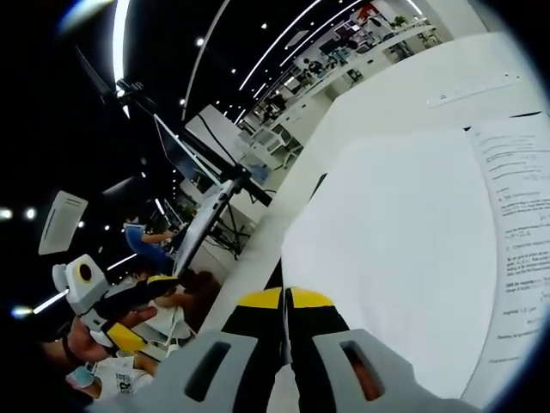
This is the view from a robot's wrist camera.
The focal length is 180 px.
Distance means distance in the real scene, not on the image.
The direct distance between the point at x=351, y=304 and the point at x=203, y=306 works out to 1338 mm.
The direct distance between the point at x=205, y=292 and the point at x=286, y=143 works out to 2542 mm.
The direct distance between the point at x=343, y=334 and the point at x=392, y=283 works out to 102 mm.
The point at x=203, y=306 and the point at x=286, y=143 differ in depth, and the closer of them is the point at x=203, y=306.
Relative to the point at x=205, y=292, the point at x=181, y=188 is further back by 3729 mm.
